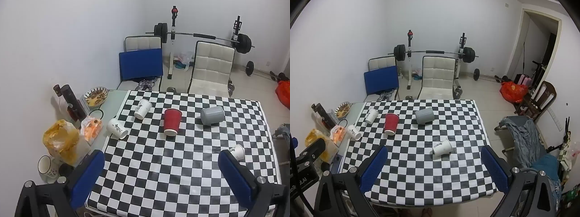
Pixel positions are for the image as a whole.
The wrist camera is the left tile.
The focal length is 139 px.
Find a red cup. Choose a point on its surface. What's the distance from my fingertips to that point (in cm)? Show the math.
Where the fingertips would meet: pixel (160, 146), depth ≈ 13.1 cm
Red cup: pixel (172, 121), depth ≈ 62.6 cm
Forward = object depth - fingertip depth = 62.6 - 13.1 = 49.5 cm
Right of the fingertips ≈ 5.3 cm
Down from the fingertips ≈ 1.9 cm
Straight-line distance = sqrt(forward^2 + right^2 + down^2) = sqrt(49.5^2 + 5.3^2 + 1.9^2) = 49.8 cm
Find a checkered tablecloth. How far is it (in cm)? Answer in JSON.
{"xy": [182, 182], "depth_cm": 50.3}
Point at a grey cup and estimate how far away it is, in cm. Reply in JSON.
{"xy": [212, 116], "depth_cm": 63.8}
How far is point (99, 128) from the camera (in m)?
0.656
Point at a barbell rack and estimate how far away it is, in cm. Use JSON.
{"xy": [205, 36], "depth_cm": 179.9}
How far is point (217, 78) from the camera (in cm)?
137.1
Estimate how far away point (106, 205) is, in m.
0.427
